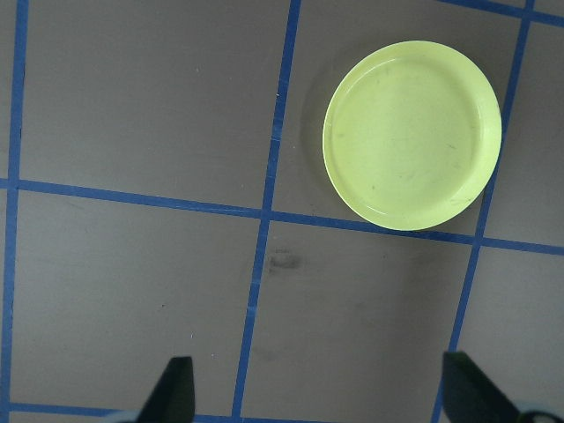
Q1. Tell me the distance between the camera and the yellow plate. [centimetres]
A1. About 41.6 cm from the camera.

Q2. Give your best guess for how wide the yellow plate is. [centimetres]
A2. It measures about 18.3 cm.

